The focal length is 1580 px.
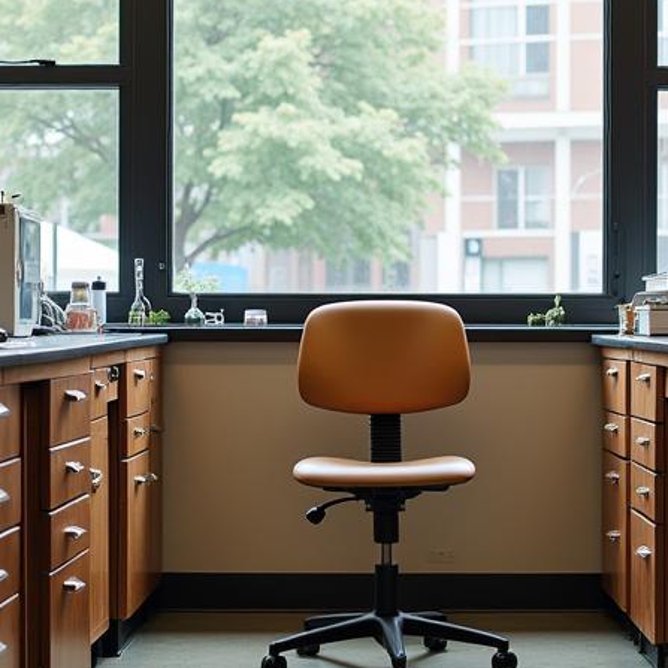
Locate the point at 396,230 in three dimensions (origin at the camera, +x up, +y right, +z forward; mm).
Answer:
(372, 227, 5698)

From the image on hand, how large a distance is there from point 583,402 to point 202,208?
59.9 inches

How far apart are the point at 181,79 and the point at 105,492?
1880 millimetres

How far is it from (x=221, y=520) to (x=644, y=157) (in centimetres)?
196

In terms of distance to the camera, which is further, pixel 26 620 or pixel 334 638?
pixel 334 638

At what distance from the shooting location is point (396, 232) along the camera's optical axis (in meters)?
5.70

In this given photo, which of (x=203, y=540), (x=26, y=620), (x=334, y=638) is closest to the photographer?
(x=26, y=620)

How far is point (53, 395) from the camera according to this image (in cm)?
338

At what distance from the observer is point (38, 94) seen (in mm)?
5644

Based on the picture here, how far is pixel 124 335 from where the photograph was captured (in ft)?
15.3

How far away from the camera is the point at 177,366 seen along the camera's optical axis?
17.7ft

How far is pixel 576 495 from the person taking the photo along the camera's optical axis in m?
5.39

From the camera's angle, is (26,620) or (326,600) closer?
(26,620)

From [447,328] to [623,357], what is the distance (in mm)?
567

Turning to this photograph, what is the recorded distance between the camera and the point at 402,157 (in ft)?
18.7

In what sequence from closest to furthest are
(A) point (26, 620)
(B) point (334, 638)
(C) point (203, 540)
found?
(A) point (26, 620)
(B) point (334, 638)
(C) point (203, 540)

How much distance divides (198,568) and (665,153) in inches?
87.1

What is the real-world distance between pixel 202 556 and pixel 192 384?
1.94 feet

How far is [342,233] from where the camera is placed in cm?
569

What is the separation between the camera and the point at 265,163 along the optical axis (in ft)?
18.6

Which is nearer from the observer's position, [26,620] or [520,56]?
[26,620]

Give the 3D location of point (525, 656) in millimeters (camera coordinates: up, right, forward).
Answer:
(-951, 564, 4628)

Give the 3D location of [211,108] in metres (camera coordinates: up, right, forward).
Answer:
(0.81, -0.44, 5.69)
